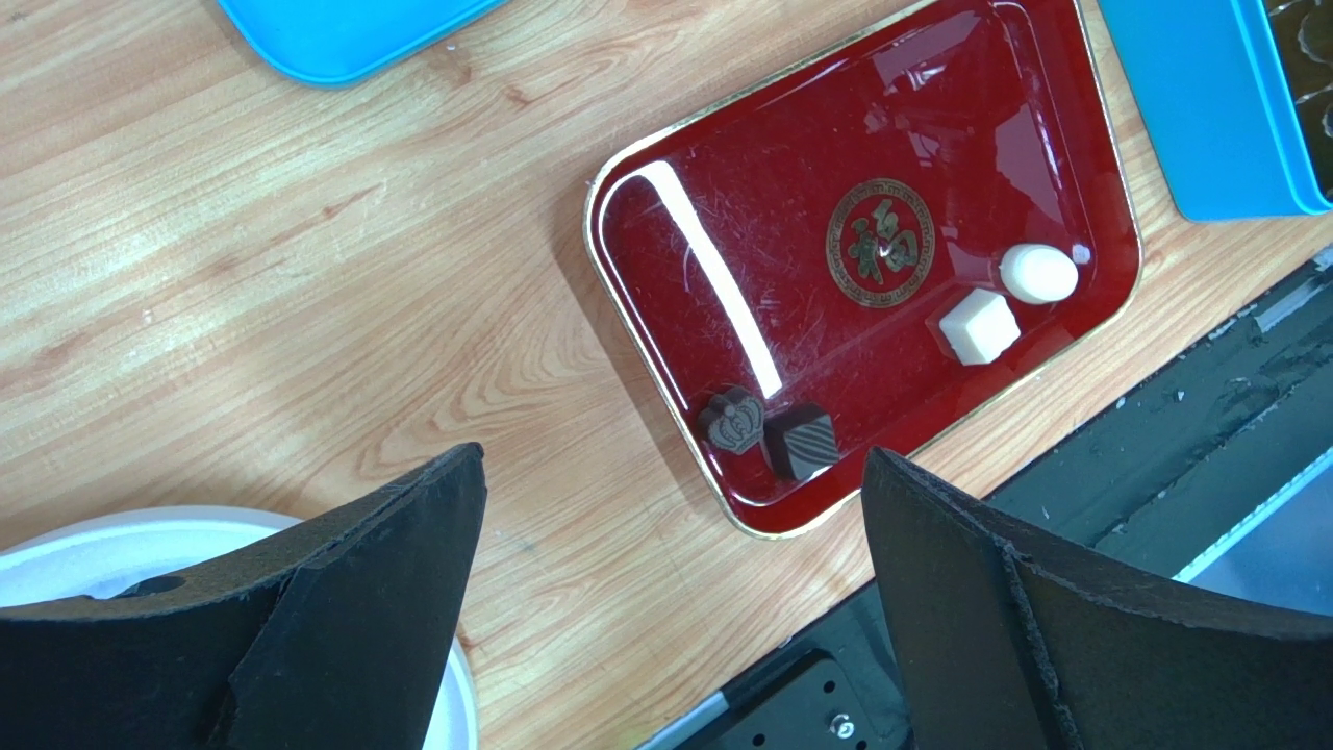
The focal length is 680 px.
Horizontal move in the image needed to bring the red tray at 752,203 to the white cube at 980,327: right.
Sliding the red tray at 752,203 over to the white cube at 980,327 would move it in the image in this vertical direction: down.
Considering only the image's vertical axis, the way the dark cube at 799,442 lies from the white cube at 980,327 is down.
